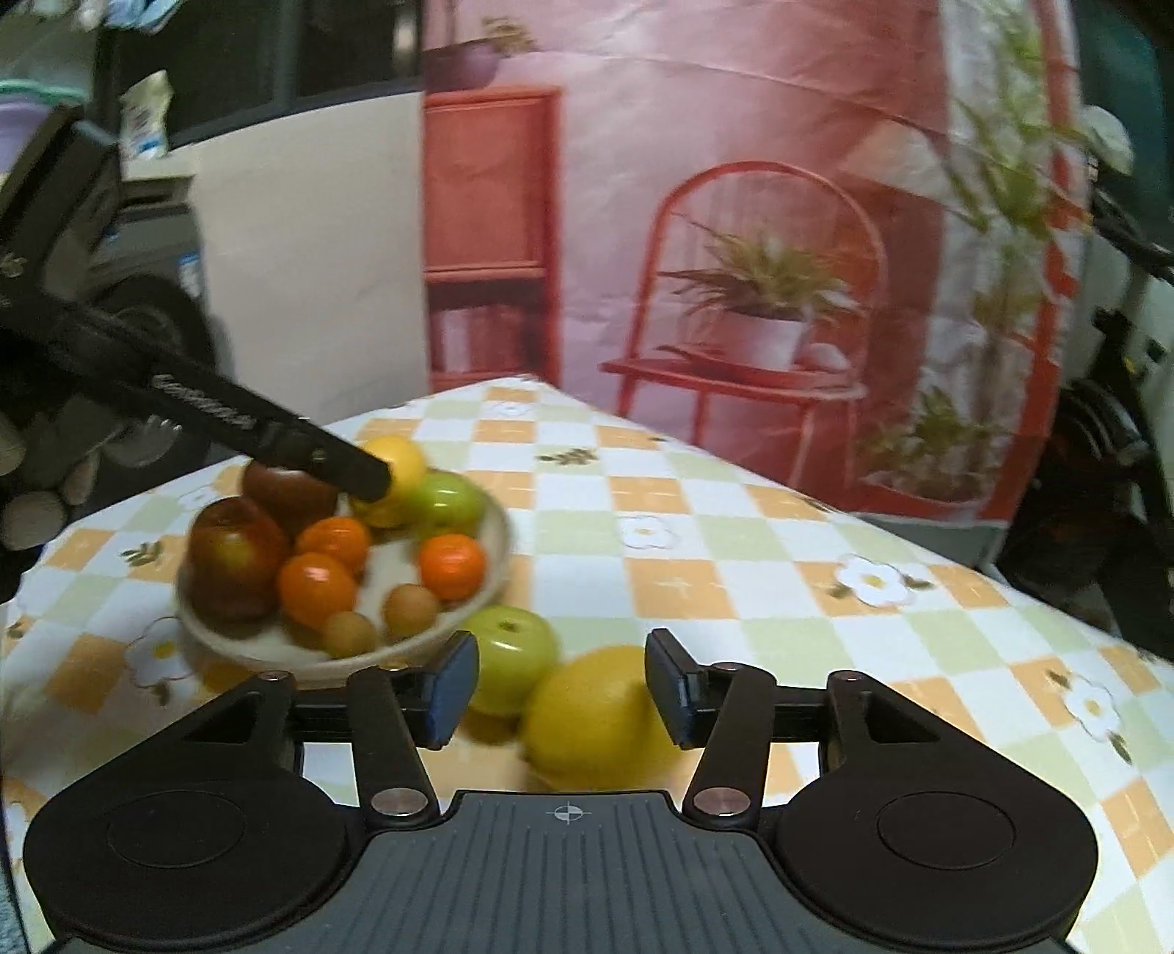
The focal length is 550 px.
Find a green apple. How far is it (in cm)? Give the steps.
Position in the image: (515, 641)
Edges: (508, 607), (517, 714)
Size in pixels = √((517 - 508)² + (714 - 607)²) = 107 px
Actual size ≈ 4.4 cm
Depth = focal length × actual size / size in pixels = 550 × 4.4 / 107 = 22.6 cm
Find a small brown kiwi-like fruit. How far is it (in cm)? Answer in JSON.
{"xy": [409, 607], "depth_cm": 24.3}
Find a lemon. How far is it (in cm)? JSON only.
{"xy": [593, 730], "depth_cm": 16.7}
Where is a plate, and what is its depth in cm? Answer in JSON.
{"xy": [275, 643], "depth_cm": 24.3}
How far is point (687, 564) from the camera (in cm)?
32.5
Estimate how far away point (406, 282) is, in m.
1.046
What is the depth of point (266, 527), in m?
0.253
